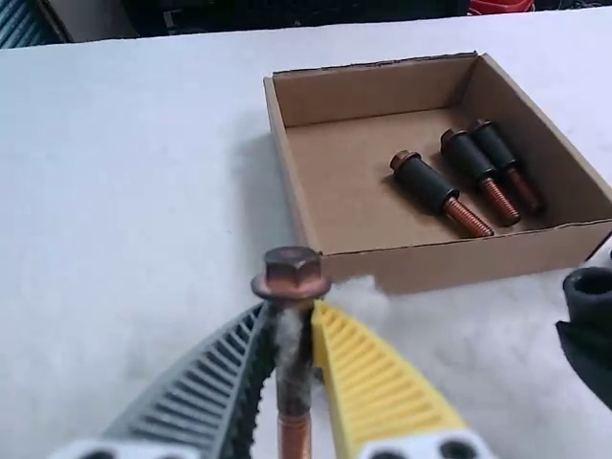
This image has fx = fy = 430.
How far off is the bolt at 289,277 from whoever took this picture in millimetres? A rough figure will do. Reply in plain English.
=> The depth is 111 millimeters.
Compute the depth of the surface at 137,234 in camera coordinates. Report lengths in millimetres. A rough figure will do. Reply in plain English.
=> Depth: 266 millimeters.
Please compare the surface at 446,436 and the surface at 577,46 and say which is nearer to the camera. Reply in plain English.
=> It looks like the surface at 446,436 is nearer.
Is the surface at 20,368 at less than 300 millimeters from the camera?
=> Yes
